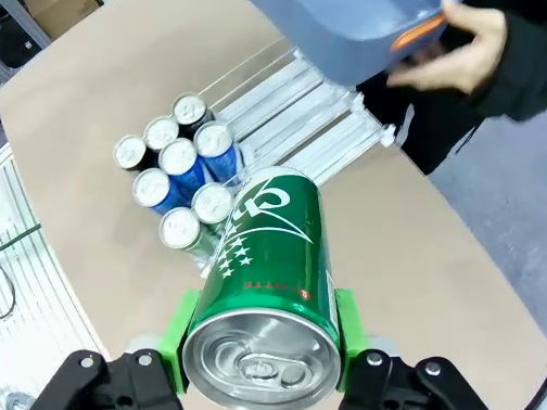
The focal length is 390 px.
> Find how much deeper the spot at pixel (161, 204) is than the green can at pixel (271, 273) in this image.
The spot at pixel (161, 204) is more remote from the camera than the green can at pixel (271, 273) by 386 millimetres.
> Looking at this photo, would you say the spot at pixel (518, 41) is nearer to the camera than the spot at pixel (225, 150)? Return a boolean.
true
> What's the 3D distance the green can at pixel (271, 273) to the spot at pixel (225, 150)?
A straight line from the green can at pixel (271, 273) to the spot at pixel (225, 150) would be 405 millimetres long.
